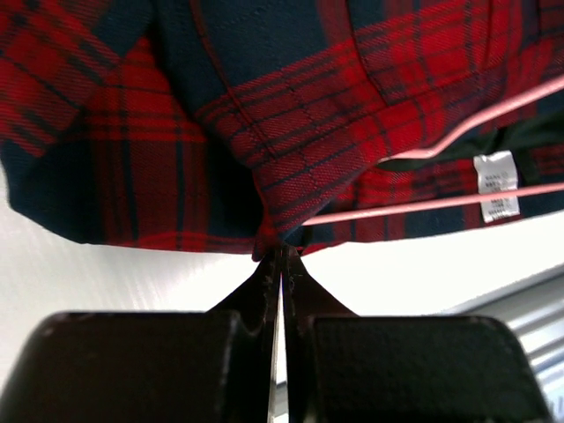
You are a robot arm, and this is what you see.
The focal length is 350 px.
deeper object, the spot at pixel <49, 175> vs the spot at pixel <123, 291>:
The spot at pixel <123, 291>.
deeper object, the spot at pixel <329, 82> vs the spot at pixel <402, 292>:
The spot at pixel <402, 292>.
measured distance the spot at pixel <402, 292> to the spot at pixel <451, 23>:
17 cm.
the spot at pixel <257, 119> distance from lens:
14 cm.
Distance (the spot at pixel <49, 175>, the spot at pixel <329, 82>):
11 cm.
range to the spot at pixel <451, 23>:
14 cm.
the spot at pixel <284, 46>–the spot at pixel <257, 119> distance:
3 cm.
